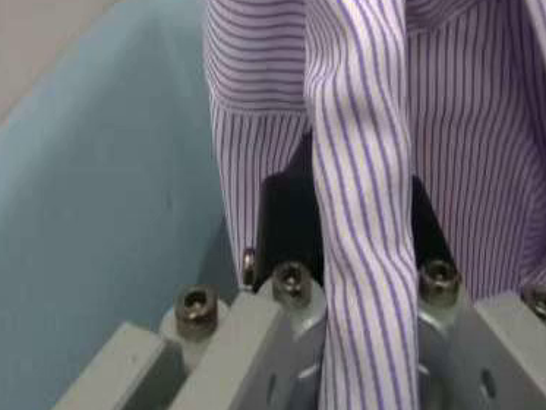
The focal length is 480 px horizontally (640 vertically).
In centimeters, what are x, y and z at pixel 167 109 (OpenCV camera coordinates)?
(-20.1, -13.8, 90.3)

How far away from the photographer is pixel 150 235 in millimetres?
842

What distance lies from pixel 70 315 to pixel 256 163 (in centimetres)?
59.8

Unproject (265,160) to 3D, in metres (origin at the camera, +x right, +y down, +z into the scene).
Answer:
(-0.003, -0.012, 0.162)

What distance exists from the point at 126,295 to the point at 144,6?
0.413 meters

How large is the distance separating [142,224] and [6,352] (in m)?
0.279

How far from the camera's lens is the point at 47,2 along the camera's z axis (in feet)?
2.400

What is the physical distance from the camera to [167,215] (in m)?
0.887

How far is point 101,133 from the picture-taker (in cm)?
74.9

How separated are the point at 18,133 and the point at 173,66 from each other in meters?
0.339

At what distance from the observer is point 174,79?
0.929m

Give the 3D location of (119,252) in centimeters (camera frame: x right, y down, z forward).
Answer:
(-24.6, 5.6, 76.8)

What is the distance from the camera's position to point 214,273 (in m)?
1.009

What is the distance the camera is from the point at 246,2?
137 mm

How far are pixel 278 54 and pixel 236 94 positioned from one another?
0.061 ft

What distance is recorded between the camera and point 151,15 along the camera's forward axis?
90.2 centimetres

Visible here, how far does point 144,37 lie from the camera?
2.860ft
